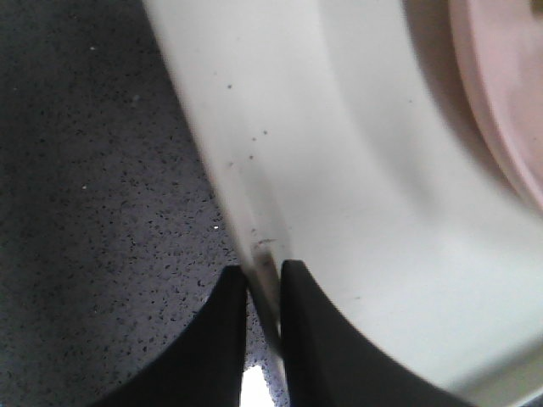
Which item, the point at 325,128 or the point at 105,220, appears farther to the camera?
the point at 105,220

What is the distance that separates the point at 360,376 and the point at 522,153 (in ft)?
0.349

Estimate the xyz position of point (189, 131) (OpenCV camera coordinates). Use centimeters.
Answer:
(-4.3, -3.3, 25.5)

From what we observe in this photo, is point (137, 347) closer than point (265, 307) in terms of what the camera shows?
No

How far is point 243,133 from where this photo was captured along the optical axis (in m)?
0.125

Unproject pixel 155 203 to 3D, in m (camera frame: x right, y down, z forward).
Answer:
(-0.063, 0.011, 0.250)

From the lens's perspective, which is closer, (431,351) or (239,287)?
(239,287)

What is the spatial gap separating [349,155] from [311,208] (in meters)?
0.020

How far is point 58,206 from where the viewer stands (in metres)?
0.244

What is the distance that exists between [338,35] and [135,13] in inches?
6.64

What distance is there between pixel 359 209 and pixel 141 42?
0.601 feet

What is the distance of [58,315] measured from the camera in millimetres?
238

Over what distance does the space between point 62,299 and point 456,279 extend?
0.205 metres

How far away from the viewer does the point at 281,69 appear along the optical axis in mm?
124

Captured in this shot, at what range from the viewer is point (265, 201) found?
4.97 inches

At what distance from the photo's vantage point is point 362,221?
0.133 meters

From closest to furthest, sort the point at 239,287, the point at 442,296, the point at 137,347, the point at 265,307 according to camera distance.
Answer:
1. the point at 239,287
2. the point at 265,307
3. the point at 442,296
4. the point at 137,347

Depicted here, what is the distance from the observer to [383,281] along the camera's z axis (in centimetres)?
13.6

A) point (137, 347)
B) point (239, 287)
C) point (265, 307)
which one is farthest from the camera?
point (137, 347)

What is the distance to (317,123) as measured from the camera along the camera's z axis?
128 millimetres

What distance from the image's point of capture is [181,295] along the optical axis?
0.249 metres

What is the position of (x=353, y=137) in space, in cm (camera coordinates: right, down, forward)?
(2.9, -1.5, 13.1)

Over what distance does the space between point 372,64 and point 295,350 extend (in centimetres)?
8.7
